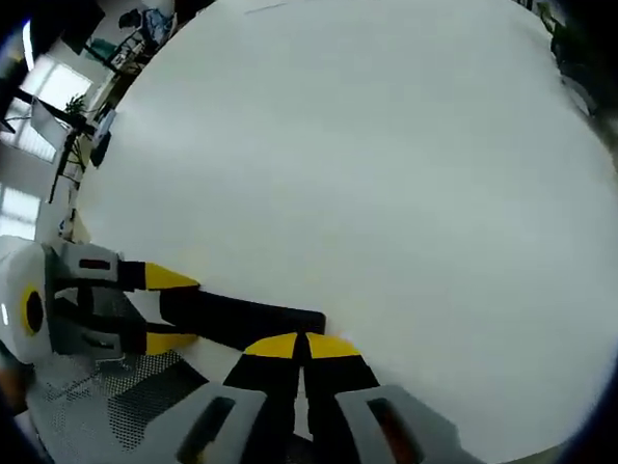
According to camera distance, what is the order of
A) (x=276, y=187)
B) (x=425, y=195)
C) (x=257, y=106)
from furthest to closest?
1. (x=257, y=106)
2. (x=276, y=187)
3. (x=425, y=195)

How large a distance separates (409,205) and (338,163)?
0.057 m

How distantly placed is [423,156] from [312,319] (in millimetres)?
130

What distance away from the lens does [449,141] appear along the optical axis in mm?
126

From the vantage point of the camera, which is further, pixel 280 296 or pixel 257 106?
pixel 257 106

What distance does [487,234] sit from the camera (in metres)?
0.108

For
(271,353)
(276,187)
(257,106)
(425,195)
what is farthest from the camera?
(257,106)

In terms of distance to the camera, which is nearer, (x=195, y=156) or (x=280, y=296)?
(x=280, y=296)

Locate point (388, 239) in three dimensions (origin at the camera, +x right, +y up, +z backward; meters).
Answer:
(0.049, -0.004, -0.128)

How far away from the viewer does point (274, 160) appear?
0.163 meters

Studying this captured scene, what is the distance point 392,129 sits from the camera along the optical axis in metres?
0.140

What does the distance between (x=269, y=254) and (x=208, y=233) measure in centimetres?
6.1

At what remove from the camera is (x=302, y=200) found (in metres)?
0.149

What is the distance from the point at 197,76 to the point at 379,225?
34.1 centimetres

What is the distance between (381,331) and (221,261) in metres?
0.125

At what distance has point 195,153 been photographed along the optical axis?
0.195 metres

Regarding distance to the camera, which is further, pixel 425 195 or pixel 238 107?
pixel 238 107

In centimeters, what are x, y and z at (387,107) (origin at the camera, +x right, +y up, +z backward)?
(6.3, 9.8, -14.4)

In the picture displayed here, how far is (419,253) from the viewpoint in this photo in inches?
4.77

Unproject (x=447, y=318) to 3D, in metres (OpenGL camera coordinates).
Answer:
(0.085, -0.053, -0.108)

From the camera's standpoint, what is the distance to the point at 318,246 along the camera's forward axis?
140 mm

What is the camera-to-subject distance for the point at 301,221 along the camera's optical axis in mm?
147

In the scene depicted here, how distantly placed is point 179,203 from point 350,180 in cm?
16.1
